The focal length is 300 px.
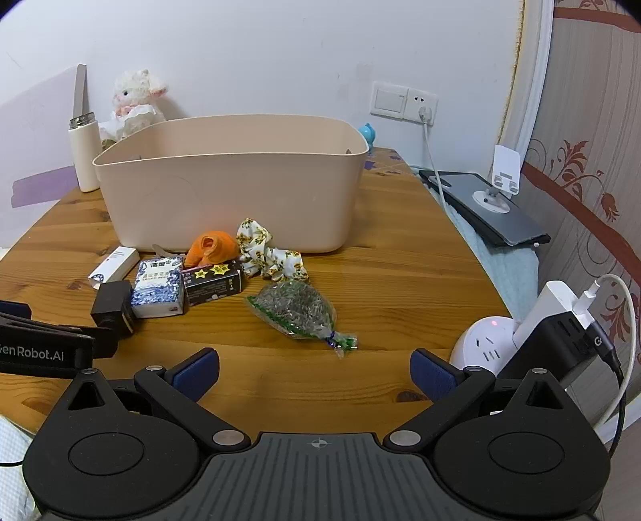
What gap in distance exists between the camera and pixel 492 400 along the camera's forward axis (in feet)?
0.255

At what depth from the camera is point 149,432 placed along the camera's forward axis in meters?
0.052

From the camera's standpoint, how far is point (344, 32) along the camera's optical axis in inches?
20.08

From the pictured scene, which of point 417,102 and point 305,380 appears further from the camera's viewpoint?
point 417,102

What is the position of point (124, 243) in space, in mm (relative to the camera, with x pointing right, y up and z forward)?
(-221, 42, 285)

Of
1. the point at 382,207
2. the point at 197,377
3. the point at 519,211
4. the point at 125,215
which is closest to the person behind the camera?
the point at 197,377

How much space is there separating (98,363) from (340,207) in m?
0.262

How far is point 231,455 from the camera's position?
50mm

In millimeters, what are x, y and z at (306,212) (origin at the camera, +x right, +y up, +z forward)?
(-12, 64, 276)

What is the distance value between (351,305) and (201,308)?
13.5cm

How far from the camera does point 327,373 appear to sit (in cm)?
21.5

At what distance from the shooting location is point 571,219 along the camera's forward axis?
0.508m

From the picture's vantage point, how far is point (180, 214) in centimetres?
26.2

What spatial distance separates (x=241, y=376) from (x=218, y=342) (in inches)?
1.47

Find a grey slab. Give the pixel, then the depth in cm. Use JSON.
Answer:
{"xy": [517, 224], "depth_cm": 54.9}

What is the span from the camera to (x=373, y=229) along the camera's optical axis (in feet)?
1.247

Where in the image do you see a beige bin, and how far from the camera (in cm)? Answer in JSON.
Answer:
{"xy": [228, 192], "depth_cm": 25.1}

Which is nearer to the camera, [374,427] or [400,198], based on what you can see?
[374,427]

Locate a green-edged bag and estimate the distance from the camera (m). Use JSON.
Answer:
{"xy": [298, 310], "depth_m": 0.226}

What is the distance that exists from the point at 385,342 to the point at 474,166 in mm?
747
